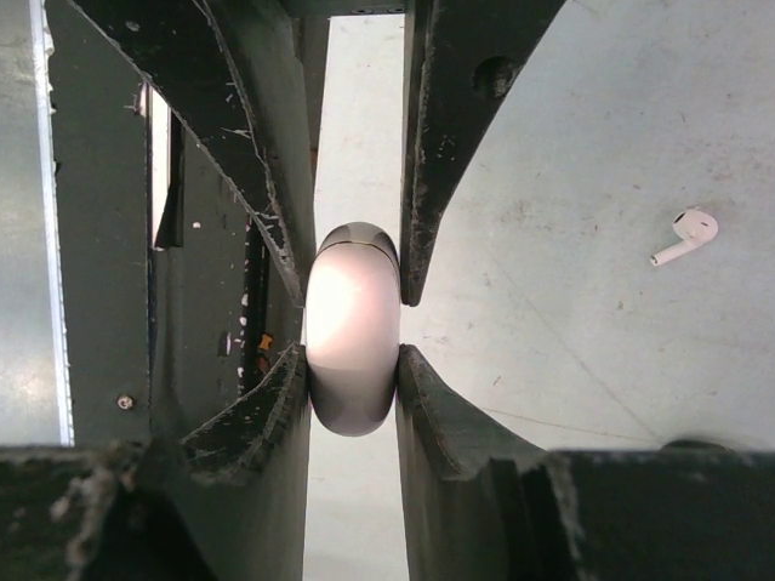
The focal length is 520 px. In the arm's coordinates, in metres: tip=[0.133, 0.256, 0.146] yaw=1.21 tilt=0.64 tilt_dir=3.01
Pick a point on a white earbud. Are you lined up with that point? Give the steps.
White earbud: pixel (696, 226)
Going straight down, the gripper lands at: (353, 353)
Offset right in the image ~ 0.139 m
Offset up in the image ~ 0.019 m
Image right, in the arm's axes = (cos(yaw), sin(yaw)) = (cos(1.21), sin(1.21)) = (0.353, 0.936)
Image up, in the arm's axes = (-sin(yaw), cos(yaw)) = (-0.936, 0.353)
Move = offset right * image right + offset up * image up = 0.139 * (0.353, 0.936) + 0.019 * (-0.936, 0.353) = (0.031, 0.137) m
Goal = tip + move = (0.133, 0.256) + (0.031, 0.137) = (0.164, 0.393) m
Distance to move = sqrt(0.031**2 + 0.137**2) = 0.140 m
Lined up (within 0.02 m)? 0.140 >= 0.02, so no
